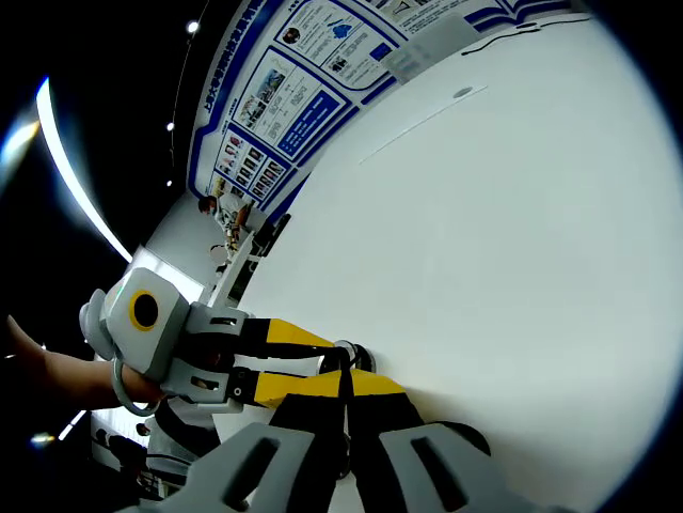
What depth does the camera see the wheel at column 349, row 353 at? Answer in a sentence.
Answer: Relative to the camera, the wheel at column 349, row 353 sits at a depth of 0.134 m.
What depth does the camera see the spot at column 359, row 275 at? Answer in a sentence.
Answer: Relative to the camera, the spot at column 359, row 275 sits at a depth of 0.215 m.
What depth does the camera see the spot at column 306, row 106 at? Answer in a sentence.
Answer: Relative to the camera, the spot at column 306, row 106 sits at a depth of 1.839 m.
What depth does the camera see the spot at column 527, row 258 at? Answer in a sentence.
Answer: Relative to the camera, the spot at column 527, row 258 sits at a depth of 0.093 m.
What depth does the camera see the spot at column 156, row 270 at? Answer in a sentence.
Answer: Relative to the camera, the spot at column 156, row 270 sits at a depth of 3.107 m.
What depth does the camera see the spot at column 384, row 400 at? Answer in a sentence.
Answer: Relative to the camera, the spot at column 384, row 400 sits at a depth of 0.077 m.
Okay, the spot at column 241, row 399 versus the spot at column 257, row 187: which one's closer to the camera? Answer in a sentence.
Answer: Weighing the spot at column 241, row 399 against the spot at column 257, row 187 for camera distance, the nearer is the spot at column 241, row 399.
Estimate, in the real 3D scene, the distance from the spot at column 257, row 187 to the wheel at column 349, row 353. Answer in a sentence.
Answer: In the real scene, the spot at column 257, row 187 and the wheel at column 349, row 353 are separated by 3.447 m, point to point.
